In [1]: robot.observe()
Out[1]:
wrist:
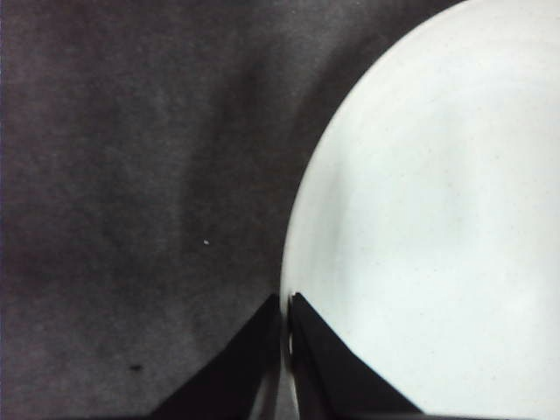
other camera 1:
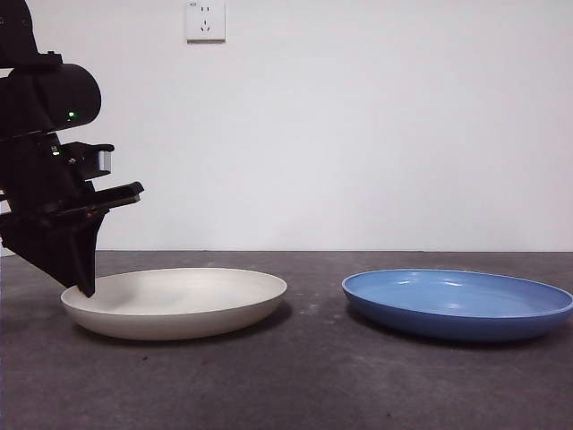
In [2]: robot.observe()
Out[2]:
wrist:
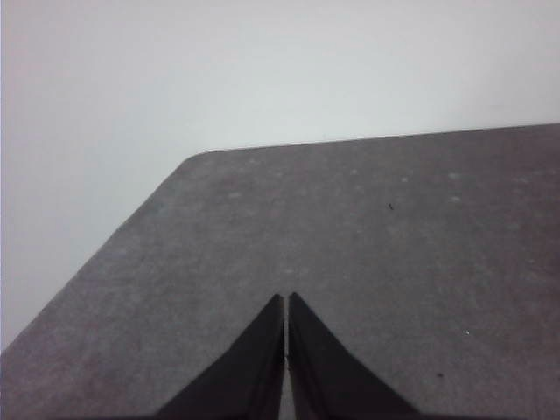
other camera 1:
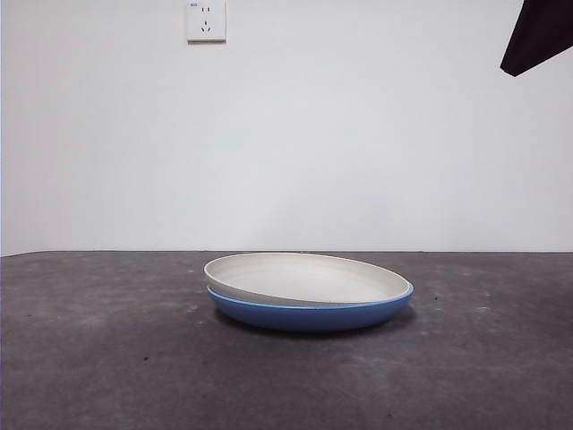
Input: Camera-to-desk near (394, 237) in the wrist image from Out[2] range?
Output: Depth: 16.4 inches.
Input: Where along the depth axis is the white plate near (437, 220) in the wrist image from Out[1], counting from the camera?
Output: 5.9 inches from the camera.
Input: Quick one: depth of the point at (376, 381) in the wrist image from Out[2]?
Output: Maybe 3.0 inches.
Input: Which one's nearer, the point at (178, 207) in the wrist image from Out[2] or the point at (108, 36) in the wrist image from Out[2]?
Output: The closer one is the point at (178, 207) in the wrist image from Out[2].
